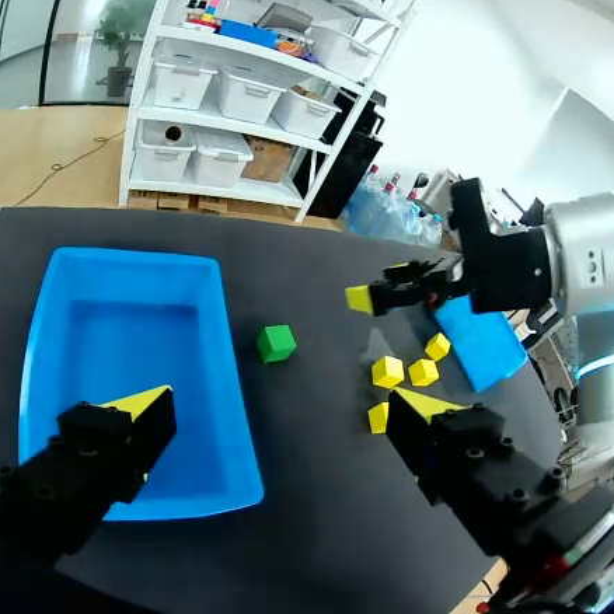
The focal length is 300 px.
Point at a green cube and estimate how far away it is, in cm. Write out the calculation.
Position in the image: (276, 344)
Edges: (258, 348), (294, 336)
Apparent size = √((294 - 258)² + (348 - 336)²) = 38 px
Actual size ≈ 4.2 cm
Depth = focal length · actual size / apparent size = 300 · 4.2 / 38 = 33.2 cm
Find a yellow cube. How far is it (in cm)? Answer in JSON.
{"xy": [389, 367], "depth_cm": 34.5}
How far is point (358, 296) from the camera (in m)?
0.271
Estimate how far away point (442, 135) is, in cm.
206.0
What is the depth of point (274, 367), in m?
0.322
